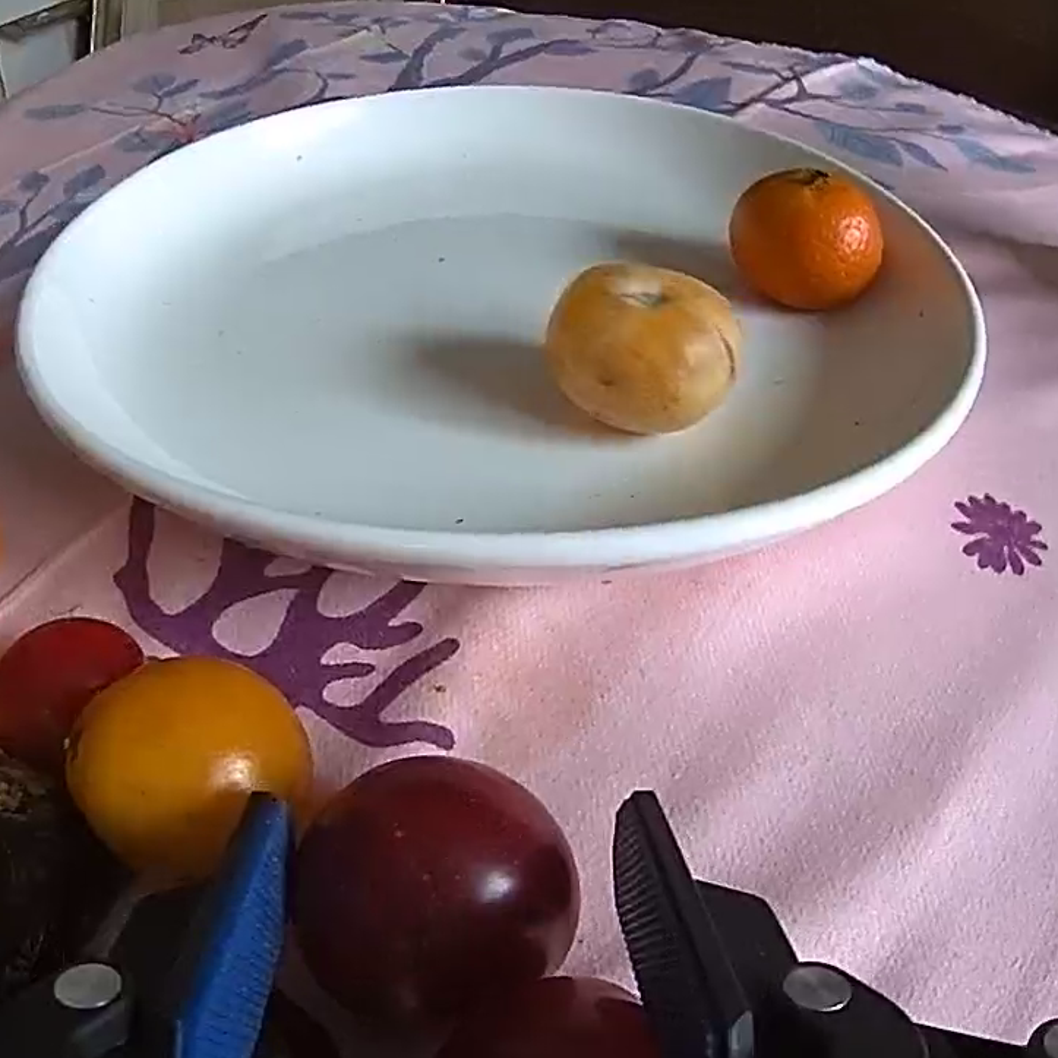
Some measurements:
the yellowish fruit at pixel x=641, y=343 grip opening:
4.2 cm.
